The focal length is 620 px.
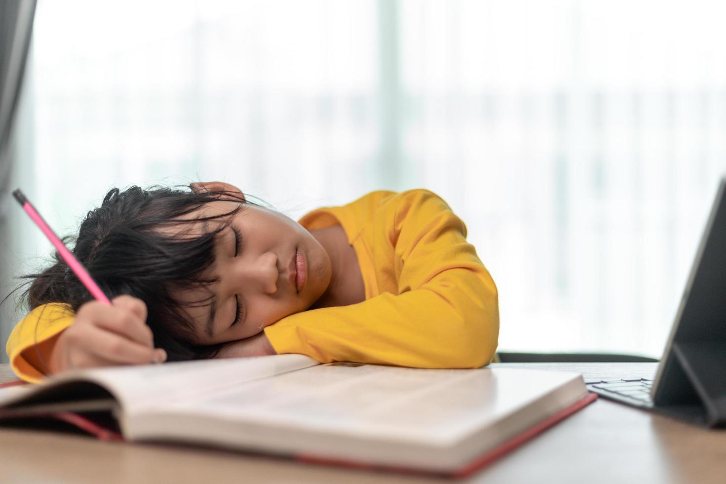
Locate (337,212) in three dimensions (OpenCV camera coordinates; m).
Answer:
(-0.05, -0.05, 1.10)

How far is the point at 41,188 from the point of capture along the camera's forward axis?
2365 mm

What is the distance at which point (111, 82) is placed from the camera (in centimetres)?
236

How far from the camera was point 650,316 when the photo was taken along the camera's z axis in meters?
2.23

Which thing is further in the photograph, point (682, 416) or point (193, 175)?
point (193, 175)

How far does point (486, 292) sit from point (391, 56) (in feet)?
5.67

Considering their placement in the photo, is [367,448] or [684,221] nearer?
[367,448]

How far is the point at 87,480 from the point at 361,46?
213 cm

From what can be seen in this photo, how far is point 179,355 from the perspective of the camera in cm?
75

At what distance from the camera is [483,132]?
2.24 metres

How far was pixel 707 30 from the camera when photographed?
7.21 ft

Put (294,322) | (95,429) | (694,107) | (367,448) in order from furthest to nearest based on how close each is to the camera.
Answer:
(694,107) > (294,322) > (95,429) > (367,448)

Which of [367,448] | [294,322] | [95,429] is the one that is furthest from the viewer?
[294,322]

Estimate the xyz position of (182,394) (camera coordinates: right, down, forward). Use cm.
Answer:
(-12, 10, 41)

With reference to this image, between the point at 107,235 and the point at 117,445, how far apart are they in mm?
446

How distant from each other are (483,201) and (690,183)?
0.74 metres

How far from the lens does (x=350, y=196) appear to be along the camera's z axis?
90.8 inches

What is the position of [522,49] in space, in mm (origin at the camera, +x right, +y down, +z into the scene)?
(566, -685, 2209)

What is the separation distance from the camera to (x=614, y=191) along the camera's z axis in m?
2.22

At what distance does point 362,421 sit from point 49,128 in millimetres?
2428

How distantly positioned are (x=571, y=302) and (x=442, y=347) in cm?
173

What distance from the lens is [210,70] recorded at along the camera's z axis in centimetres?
231

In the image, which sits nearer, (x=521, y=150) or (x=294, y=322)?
(x=294, y=322)
